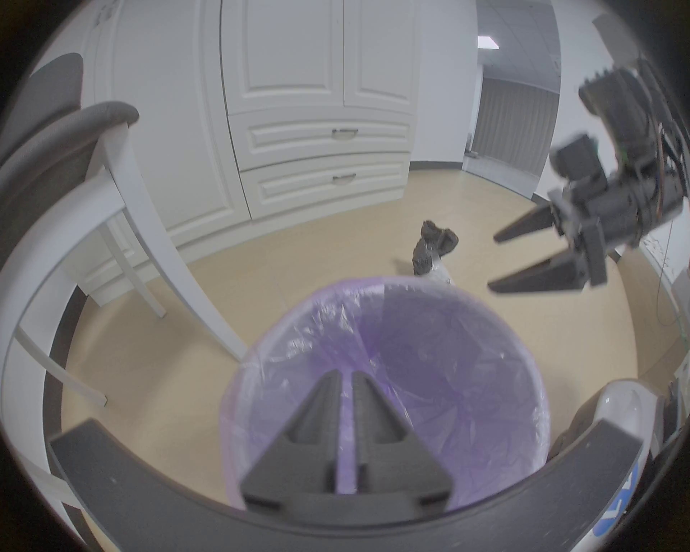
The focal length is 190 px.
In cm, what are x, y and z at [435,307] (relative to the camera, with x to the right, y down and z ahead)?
(8.7, 3.0, 16.6)

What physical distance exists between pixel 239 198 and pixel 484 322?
71.0cm

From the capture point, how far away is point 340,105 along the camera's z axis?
1.694ft

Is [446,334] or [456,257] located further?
[456,257]

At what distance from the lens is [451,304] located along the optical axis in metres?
0.158

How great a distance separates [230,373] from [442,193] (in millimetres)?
1415

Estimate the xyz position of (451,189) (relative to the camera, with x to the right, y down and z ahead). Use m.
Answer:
(0.802, -0.651, 1.201)

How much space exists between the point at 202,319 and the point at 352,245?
51.4cm

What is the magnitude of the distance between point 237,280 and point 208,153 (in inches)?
15.87

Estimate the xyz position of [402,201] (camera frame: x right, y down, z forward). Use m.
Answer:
(0.320, -0.416, 0.960)

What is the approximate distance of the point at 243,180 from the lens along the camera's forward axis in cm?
52.9

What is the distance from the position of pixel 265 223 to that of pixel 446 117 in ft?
6.519

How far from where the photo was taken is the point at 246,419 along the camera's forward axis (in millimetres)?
90

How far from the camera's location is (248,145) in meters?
0.466

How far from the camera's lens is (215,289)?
0.494 m

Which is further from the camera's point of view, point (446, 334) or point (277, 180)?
point (277, 180)

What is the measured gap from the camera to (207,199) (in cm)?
49.7

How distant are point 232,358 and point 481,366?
43.2cm

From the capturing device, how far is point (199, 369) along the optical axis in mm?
318

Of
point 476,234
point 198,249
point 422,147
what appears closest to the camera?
point 198,249

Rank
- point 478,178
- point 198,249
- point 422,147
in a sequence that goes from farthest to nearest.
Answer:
point 478,178
point 422,147
point 198,249

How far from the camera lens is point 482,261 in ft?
1.917

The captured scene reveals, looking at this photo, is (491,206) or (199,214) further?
(491,206)
